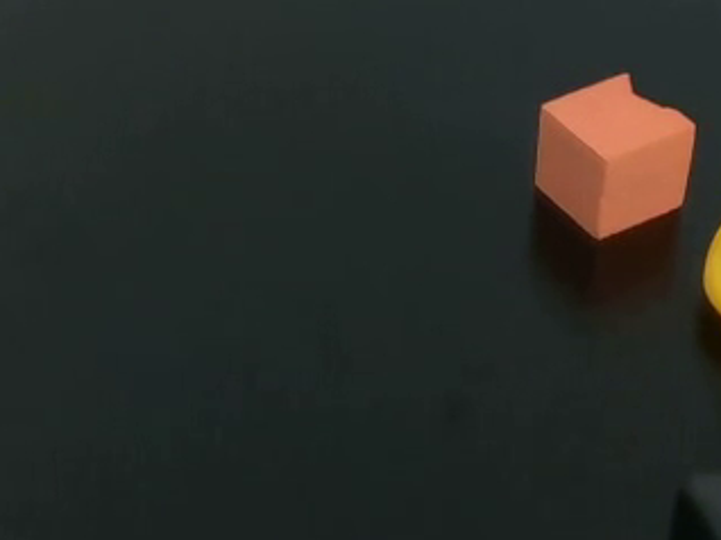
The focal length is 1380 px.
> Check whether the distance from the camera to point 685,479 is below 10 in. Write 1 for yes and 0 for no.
0
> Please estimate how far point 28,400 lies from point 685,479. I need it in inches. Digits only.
7.9
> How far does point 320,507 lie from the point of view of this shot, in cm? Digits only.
40.3
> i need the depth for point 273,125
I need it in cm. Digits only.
54.2
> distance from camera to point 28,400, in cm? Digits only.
43.6
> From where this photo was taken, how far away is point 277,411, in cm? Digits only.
43.1
